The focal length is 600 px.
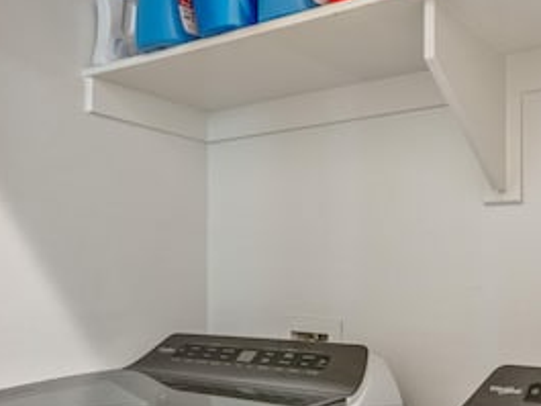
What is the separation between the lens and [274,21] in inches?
53.6

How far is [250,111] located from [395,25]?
0.73 m

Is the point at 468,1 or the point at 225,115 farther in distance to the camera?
the point at 225,115

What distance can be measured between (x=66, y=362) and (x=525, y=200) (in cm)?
123

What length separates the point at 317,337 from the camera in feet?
5.53

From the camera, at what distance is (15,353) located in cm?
155

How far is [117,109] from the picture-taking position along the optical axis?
1.80m

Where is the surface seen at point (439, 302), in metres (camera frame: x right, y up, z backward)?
(0.43, -0.25, -1.46)

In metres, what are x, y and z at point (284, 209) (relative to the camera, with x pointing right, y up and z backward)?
(0.05, -0.02, -1.82)

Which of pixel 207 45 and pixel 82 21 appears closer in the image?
pixel 207 45

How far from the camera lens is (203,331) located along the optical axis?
1.97 m

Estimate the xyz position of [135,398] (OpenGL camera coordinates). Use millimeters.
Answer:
(-295, -443, -1367)

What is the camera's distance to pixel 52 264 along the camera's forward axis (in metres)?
1.64

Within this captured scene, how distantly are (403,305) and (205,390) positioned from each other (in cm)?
54

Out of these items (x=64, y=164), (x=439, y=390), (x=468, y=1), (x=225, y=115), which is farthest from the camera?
(x=225, y=115)

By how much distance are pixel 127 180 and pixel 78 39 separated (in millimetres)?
383

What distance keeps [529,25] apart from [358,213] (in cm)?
65

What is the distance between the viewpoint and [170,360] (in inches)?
65.9

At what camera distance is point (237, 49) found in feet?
4.88

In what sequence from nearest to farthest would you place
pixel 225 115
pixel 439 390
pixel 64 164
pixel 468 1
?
pixel 468 1 → pixel 439 390 → pixel 64 164 → pixel 225 115

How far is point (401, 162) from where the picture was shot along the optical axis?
5.18ft

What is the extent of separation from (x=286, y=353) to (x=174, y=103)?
90cm

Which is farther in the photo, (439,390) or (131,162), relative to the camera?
(131,162)
